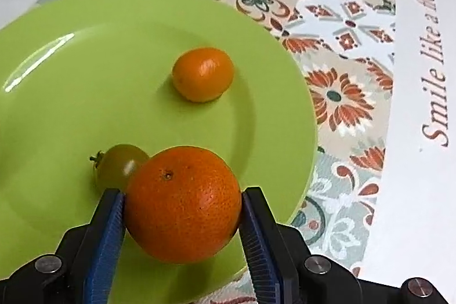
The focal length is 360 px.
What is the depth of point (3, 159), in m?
0.18
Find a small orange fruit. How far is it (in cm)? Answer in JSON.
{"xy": [184, 194], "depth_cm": 10.6}
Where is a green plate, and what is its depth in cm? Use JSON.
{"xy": [75, 79], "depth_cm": 22.0}
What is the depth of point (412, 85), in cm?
22.9
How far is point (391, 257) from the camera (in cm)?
15.2
